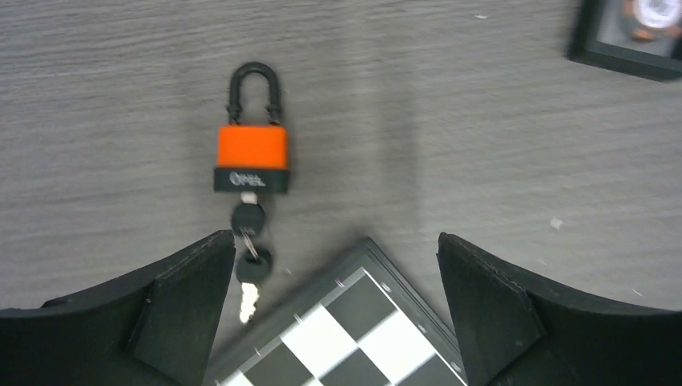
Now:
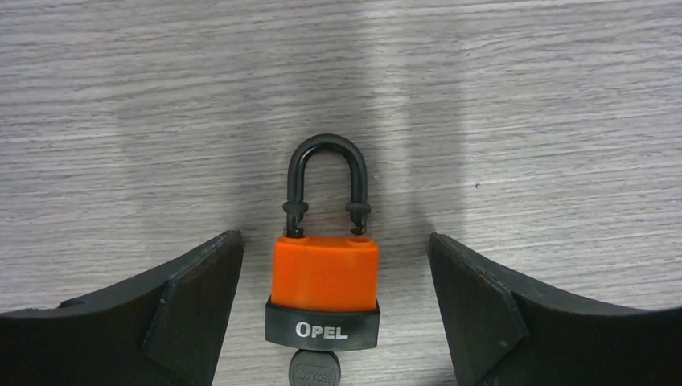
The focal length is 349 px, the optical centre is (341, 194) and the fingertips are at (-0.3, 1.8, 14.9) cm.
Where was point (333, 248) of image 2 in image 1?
[255, 127]
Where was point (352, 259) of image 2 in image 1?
[267, 134]
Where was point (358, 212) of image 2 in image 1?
[273, 110]
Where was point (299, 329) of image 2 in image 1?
[233, 179]
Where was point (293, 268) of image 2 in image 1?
[230, 142]
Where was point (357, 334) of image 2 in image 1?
[272, 184]
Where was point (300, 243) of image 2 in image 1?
[235, 126]
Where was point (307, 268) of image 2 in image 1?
[239, 141]
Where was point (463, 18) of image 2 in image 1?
out of view
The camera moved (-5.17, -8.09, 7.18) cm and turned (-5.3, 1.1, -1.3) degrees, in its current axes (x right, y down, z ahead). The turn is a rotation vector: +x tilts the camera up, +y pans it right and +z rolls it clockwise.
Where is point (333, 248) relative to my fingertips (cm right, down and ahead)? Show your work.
Same point in image 1: (255, 127)
Lens distortion: small
With the camera's turn undone = (255, 127) rotated by (5.3, -1.1, 1.3) degrees = (248, 90)
Shift in y = 90 - 248 = -158 px
Pixels from centre = 90 - 194 = -104 px
Depth = (focal length * move down - pixels from centre * move ahead) / shift = (349 * (-8.09) - (-104) * 7.18) / (-158) = (-2823.41 - (-746.72)) / (-158) = -2076.69 / (-158) = 13.1 cm
Right of the camera = (x - centre x) * depth / focal length = (333 - 341) * 13.1 / 349 = -0.3 cm
Down from the camera = (y - centre y) * depth / focal length = (248 - 194) * 13.1 / 349 = 2.0 cm
Offset = (right, down, depth) - fingertips = (-0.3, 2.0, 13.1) - (-0.3, 1.8, 14.9) = (0.0, 0.2, -1.8) cm
Is that point where the fingertips would close? maybe
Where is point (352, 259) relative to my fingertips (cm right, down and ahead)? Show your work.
Same point in image 1: (267, 134)
Lens distortion: small
With the camera's turn undone = (267, 134) rotated by (5.3, -1.1, 1.3) degrees = (260, 98)
Shift in y = 98 - 259 = -161 px
Pixels from centre = 98 - 194 = -96 px
Depth = (focal length * move down - pixels from centre * move ahead) / shift = (349 * (-8.09) - (-96) * 7.18) / (-161) = (-2823.41 - (-689.28)) / (-161) = -2134.13 / (-161) = 13.3 cm
Right of the camera = (x - centre x) * depth / focal length = (352 - 341) * 13.3 / 349 = 0.4 cm
Down from the camera = (y - centre y) * depth / focal length = (259 - 194) * 13.3 / 349 = 2.5 cm
Offset = (right, down, depth) - fingertips = (0.4, 2.5, 13.3) - (-0.3, 1.8, 14.9) = (0.7, 0.7, -1.6) cm
Is that point where the fingertips would close? yes
